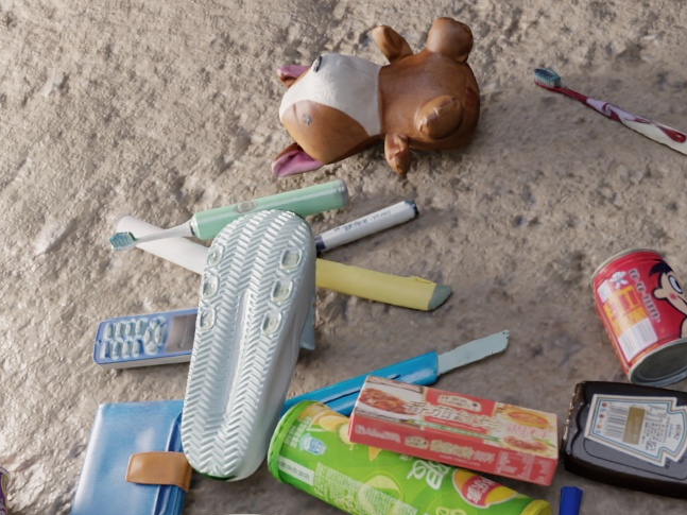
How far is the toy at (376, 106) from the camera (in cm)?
89.9
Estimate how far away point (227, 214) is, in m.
0.89
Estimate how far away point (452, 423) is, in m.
0.72
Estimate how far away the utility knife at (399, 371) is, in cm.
81.1
